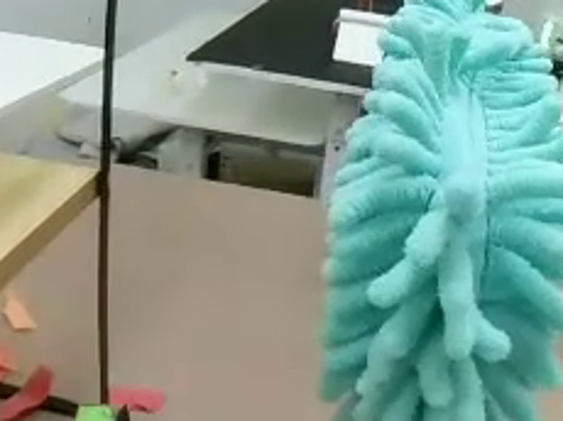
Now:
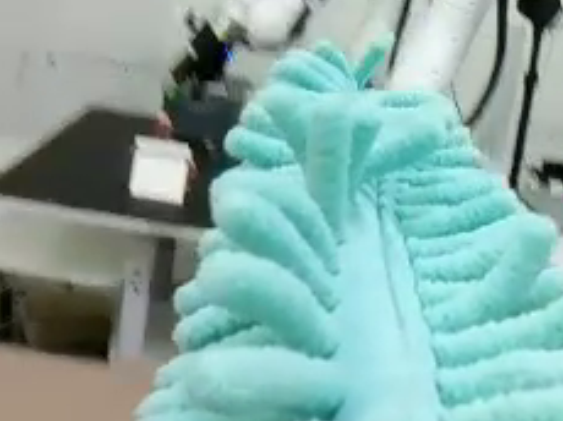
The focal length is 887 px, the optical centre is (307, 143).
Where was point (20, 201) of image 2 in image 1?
[229, 68]
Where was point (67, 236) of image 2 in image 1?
[273, 100]
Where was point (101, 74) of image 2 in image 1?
out of view
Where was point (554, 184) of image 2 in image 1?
out of view
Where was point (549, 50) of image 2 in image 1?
out of view
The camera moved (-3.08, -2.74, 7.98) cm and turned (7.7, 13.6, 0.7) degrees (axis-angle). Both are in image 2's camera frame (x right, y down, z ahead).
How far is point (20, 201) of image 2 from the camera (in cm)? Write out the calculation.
Match in image 1: (229, 68)
Lens distortion: too large to triangulate
Estimated depth: about 156.0 cm
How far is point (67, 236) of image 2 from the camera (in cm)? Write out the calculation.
Match in image 1: (273, 100)
Lens distortion: too large to triangulate
Estimated depth: about 187.5 cm
